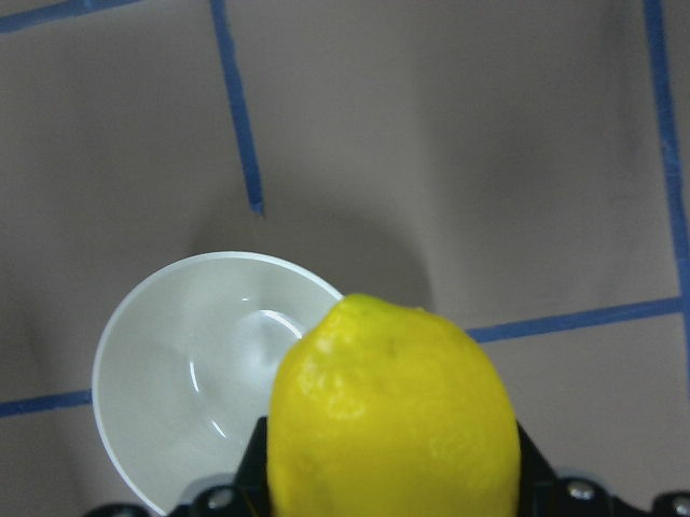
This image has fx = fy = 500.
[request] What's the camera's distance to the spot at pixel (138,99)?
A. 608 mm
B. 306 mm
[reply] B.
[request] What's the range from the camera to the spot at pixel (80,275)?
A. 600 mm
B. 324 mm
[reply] B.
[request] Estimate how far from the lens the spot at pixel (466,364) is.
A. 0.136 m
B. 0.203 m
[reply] A.
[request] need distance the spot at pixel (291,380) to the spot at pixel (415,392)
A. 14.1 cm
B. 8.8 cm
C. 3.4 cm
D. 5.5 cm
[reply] C.
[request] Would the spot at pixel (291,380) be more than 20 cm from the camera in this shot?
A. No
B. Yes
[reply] A.
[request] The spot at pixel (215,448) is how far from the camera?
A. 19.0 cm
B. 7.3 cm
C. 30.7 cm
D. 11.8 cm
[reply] C.
